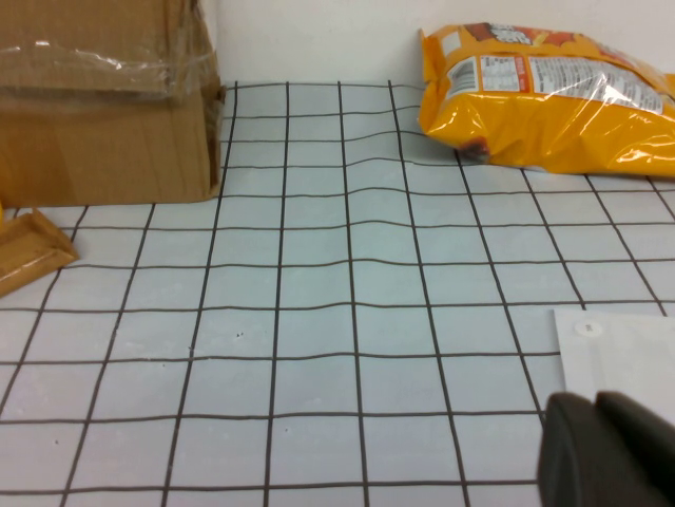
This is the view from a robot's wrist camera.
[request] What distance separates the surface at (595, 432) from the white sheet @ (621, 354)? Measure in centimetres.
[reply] 31.8
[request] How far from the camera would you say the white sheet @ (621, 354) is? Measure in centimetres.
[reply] 38.5
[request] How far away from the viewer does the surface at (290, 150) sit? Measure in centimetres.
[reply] 53.2
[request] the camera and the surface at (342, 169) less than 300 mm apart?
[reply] No
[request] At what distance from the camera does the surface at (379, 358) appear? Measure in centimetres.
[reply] 37.9
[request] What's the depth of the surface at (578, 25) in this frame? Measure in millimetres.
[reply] 587
